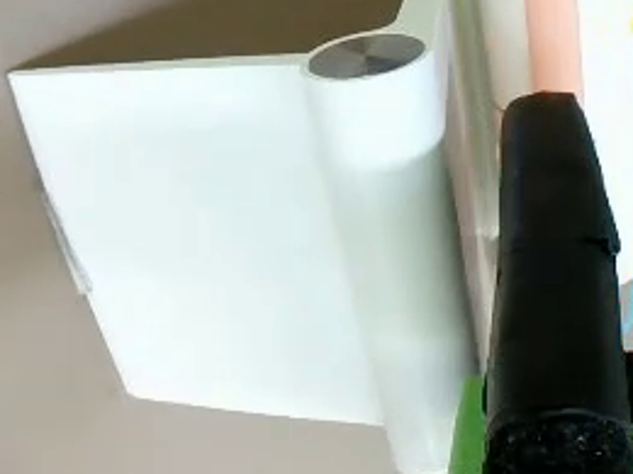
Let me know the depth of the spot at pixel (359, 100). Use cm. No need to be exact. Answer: 16 cm
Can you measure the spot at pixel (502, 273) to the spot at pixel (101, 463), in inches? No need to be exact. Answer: 7 in
